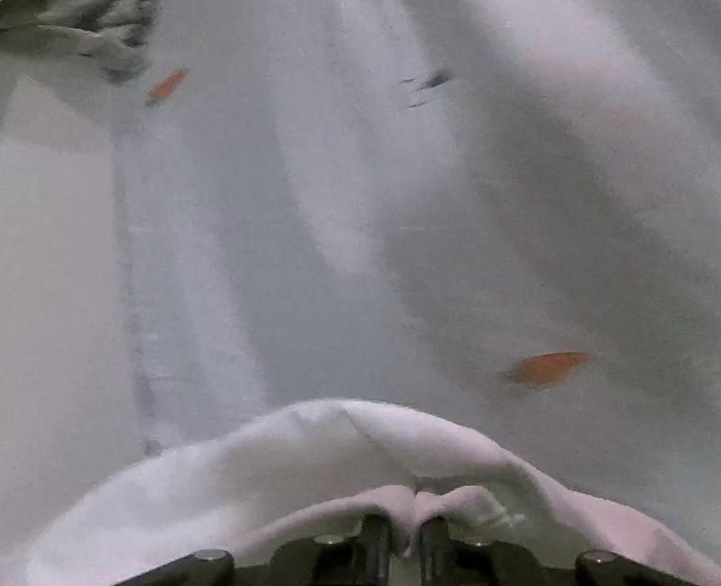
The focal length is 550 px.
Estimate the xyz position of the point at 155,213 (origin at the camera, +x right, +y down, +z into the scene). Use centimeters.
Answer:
(-23.2, -9.5, 60.0)

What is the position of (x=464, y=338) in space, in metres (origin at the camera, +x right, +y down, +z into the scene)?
(0.087, 0.038, 0.461)

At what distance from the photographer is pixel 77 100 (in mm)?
559

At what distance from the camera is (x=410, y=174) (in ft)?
1.524

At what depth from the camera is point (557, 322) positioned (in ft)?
1.387

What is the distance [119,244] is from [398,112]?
0.378 m

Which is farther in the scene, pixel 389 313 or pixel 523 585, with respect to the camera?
pixel 389 313

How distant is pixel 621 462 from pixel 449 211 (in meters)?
0.254

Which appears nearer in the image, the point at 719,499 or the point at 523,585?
the point at 523,585

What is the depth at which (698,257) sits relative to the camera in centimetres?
36.4

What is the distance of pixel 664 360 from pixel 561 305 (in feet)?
0.308

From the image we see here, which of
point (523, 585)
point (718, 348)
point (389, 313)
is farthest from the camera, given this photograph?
point (389, 313)

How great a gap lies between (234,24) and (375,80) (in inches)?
7.11

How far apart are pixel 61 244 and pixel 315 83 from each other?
0.330 meters

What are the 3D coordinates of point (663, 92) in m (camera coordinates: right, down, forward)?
(0.225, -0.162, 0.361)

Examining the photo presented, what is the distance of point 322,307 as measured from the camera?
20.45 inches

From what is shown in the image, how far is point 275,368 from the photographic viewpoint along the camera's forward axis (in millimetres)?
556

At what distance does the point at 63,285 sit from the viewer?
1.872 feet

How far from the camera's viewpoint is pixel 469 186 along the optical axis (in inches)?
17.44

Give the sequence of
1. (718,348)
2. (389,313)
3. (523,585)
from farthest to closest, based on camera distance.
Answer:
1. (389,313)
2. (718,348)
3. (523,585)

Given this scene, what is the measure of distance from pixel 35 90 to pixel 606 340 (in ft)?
2.021

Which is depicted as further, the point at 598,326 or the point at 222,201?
the point at 222,201

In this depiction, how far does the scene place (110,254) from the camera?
63.1cm
